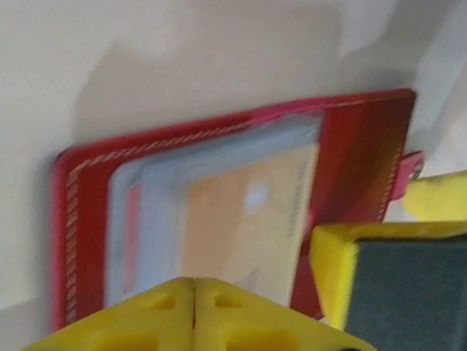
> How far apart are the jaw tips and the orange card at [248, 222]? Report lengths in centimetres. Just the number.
5
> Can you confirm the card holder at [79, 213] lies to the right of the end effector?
no
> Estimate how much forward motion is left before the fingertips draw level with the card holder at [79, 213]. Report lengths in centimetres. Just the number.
1
